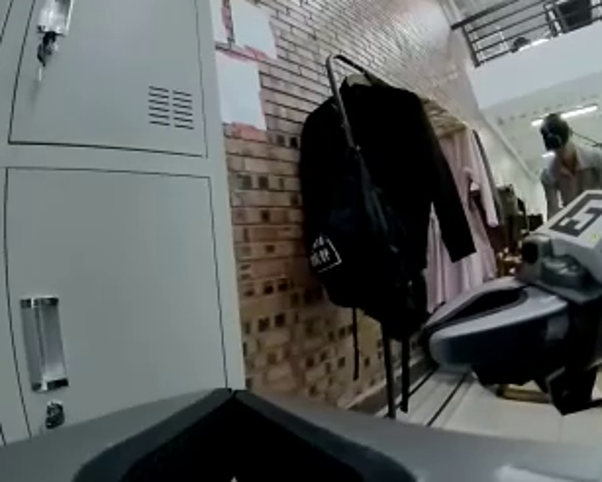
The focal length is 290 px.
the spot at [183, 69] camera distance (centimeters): 39
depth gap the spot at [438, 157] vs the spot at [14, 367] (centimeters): 81
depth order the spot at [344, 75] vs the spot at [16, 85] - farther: spot at [344, 75]
